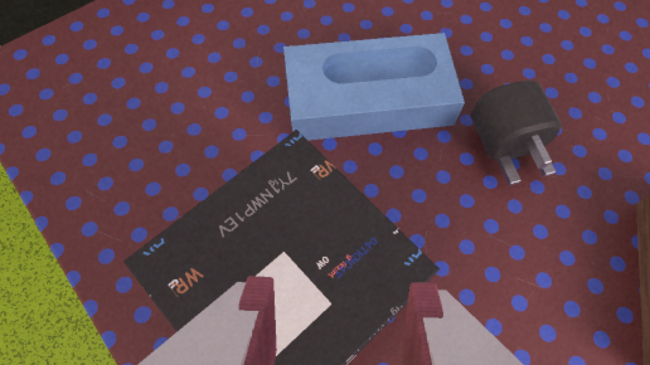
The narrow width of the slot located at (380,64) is 0.9 inches.
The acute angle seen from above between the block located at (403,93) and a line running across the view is 7 deg.
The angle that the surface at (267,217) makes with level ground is 0 deg.
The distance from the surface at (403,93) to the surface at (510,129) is 2.5 inches.
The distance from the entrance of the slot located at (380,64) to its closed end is 0.3 inches.
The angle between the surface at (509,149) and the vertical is 1 deg.
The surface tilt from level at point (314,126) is 90 deg.
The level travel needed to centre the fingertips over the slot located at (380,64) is 6.6 inches.
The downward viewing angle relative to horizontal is 65 deg.
